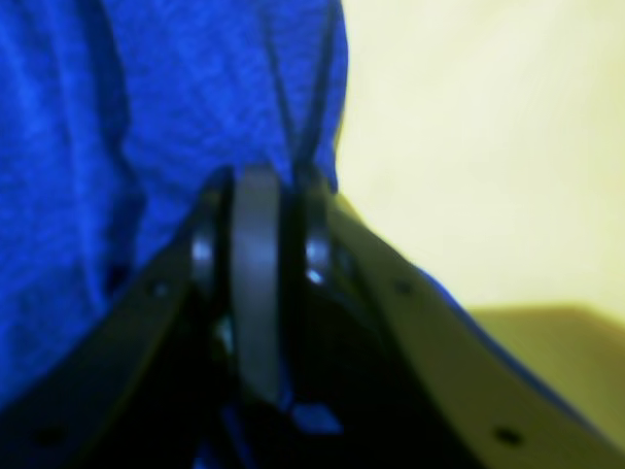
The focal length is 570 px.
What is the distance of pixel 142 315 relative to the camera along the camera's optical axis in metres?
0.085

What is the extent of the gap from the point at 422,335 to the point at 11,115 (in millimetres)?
100

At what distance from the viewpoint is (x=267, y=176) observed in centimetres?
10.9

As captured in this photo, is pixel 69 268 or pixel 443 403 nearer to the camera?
pixel 443 403

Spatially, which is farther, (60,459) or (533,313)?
(533,313)

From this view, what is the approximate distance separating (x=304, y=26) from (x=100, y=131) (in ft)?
0.157

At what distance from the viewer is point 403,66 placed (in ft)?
0.380

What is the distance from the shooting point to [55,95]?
0.396 feet

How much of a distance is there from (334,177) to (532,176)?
3.9 centimetres

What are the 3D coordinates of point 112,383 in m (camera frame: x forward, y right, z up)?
(0.071, -0.025, -0.019)

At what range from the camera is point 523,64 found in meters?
0.110

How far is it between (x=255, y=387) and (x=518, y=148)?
0.224 feet

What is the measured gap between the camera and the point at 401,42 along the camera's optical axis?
115 mm

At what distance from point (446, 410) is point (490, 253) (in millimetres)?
53

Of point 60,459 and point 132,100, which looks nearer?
point 60,459

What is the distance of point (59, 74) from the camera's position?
4.71 inches

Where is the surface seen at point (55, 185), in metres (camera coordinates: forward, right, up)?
(0.120, -0.055, 0.011)

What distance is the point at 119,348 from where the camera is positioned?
0.255 feet

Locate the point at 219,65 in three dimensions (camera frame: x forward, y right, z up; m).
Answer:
(0.116, -0.019, 0.035)

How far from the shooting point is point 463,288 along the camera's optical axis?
0.368 feet
